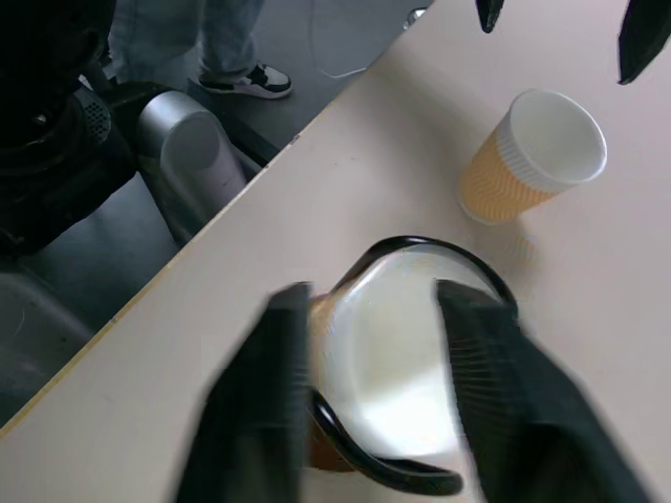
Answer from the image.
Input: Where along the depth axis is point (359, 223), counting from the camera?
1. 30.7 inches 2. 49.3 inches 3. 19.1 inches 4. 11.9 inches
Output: 4. 11.9 inches
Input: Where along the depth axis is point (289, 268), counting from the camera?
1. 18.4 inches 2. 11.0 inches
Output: 2. 11.0 inches
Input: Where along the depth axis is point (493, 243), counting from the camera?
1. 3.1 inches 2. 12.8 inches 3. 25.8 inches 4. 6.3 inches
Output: 2. 12.8 inches
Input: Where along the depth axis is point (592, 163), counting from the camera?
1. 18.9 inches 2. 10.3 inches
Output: 2. 10.3 inches
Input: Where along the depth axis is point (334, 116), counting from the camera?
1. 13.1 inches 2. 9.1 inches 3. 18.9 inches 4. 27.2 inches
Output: 1. 13.1 inches
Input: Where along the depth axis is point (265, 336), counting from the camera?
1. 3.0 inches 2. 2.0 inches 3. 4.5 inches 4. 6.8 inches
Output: 1. 3.0 inches
